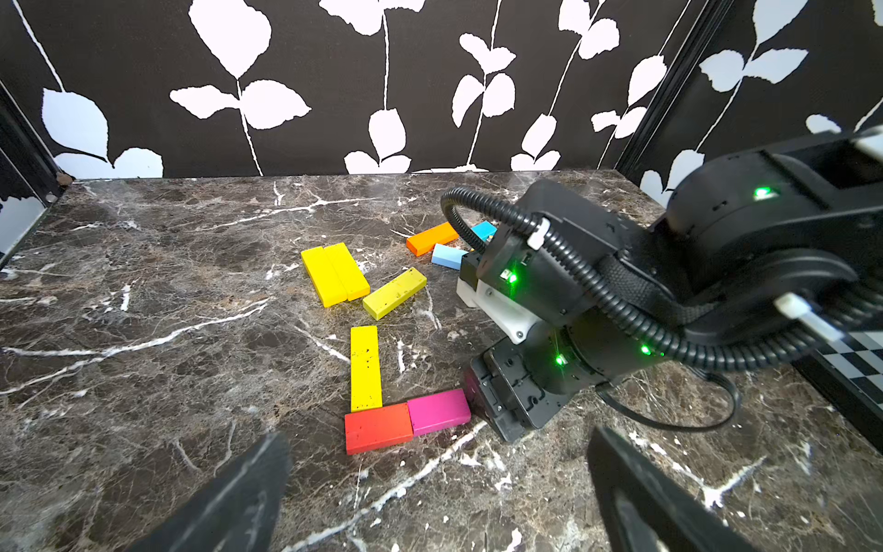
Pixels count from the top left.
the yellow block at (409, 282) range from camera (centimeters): 42
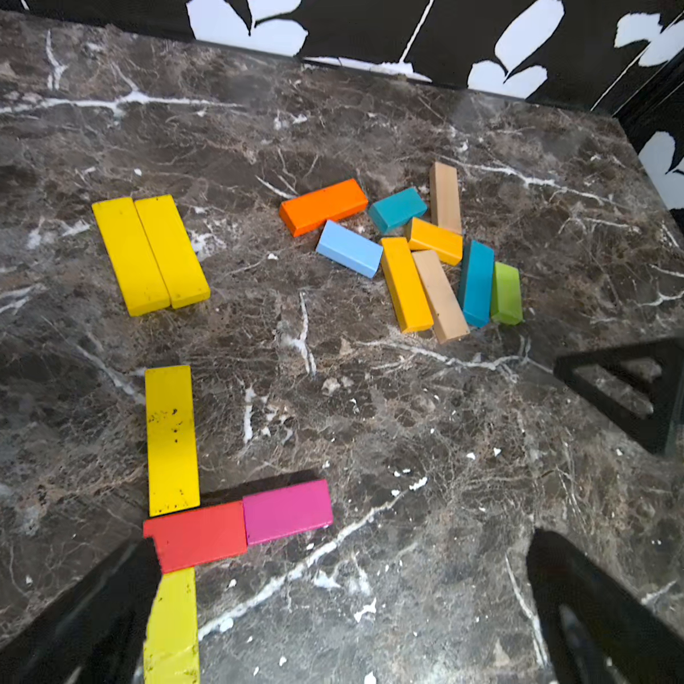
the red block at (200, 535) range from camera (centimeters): 24
